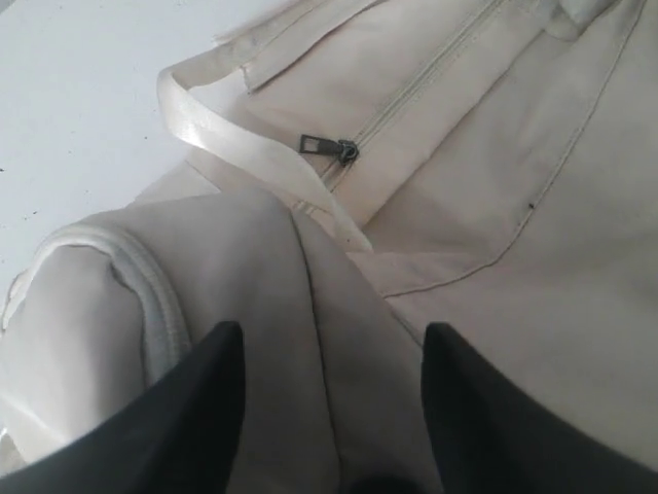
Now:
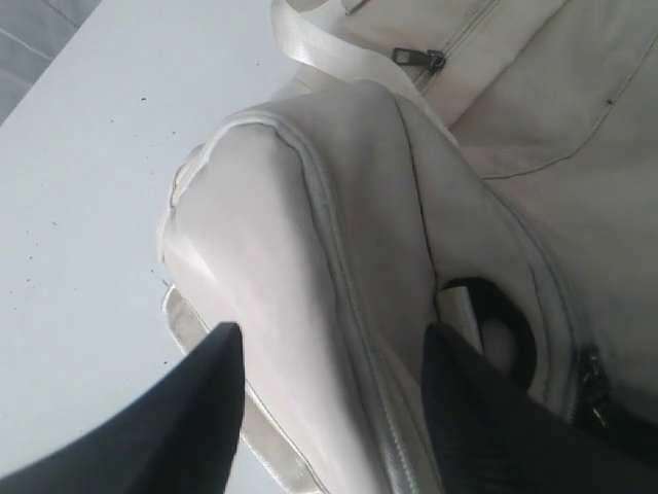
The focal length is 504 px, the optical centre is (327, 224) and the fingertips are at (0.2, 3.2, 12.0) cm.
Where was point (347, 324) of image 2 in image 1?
out of view
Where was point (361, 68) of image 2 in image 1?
[260, 158]
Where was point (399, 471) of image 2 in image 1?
out of view
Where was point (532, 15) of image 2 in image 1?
[448, 111]
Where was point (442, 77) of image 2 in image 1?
[355, 170]
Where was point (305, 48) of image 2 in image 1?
[196, 130]
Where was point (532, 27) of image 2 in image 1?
[448, 123]
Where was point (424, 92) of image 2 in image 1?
[333, 186]
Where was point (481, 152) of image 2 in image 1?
[398, 259]
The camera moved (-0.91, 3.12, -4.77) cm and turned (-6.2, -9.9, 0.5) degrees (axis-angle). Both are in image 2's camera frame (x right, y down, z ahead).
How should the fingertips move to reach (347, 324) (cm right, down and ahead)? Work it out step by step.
Match in image 1: out of view, so can't triangulate
Depth ≈ 15.5 cm
Right of the camera = (x − centre x) × depth / focal length = (347 − 327) × 15.5 / 504 = 0.6 cm
Down from the camera = (y − centre y) × depth / focal length = (324 − 224) × 15.5 / 504 = 3.1 cm
From the fingertips = (right, down, depth) − fingertips = (0.6, 3.1, 15.5) − (0.2, 3.2, 12.0) = (0.4, -0.1, 3.5) cm
Between the fingers? no
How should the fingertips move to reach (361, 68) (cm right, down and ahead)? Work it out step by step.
Match in image 1: (260, 158)
Lens distortion: small
Without the rotation = (260, 158) rotated by (6.2, 9.9, -0.5) degrees = (346, 102)
Parallax in y = 102 − 68 = 34 px
Pixels from centre = 102 − 224 = -122 px
Depth = (focal length × move down − pixels from centre × move ahead) / parallax = (504 × 3.12 − (-122) × (-4.77)) / 34 = (1572.48 − 581.94) / 34 = 990.54 / 34 = 29.1 cm
Right of the camera = (x − centre x) × depth / focal length = (361 − 327) × 29.1 / 504 = 2.0 cm
Down from the camera = (y − centre y) × depth / focal length = (68 − 224) × 29.1 / 504 = -9.0 cm
From the fingertips = (right, down, depth) − fingertips = (2.0, -9.0, 29.1) − (0.2, 3.2, 12.0) = (1.8, -12.2, 17.1) cm
Between the fingers? no
